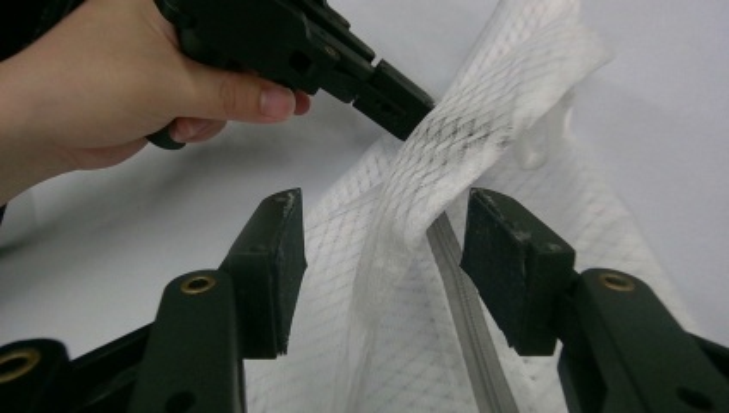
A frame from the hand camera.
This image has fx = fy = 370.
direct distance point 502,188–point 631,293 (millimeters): 118
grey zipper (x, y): 465,317
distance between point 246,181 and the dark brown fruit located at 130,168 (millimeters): no dark brown fruit in this image
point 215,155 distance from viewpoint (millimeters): 254
